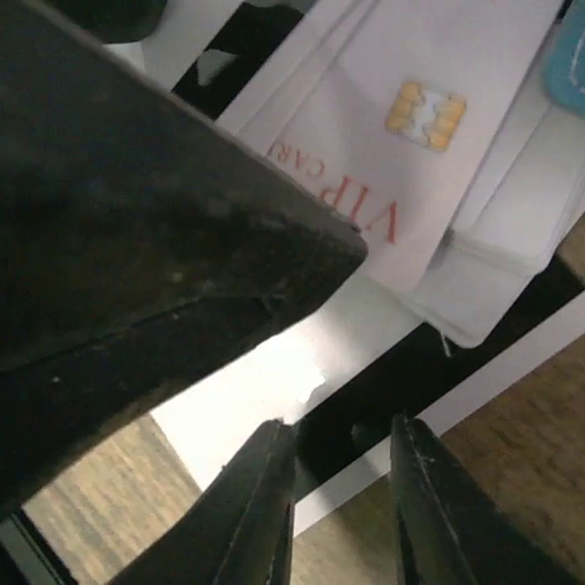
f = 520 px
With a reach of 10 cm from the fingertips, would the gripper be unable to touch the pale VIP card near (387, 140) without moving the arm?
A) Yes B) No

B)

In the photo, do the fingertips sit to the right or to the left of the white card near (518, 230)?
A) right B) left

B)

Say whether the white card near (518, 230) appears up or down from the pale VIP card near (387, 140) in the image.
A) down B) up

A)

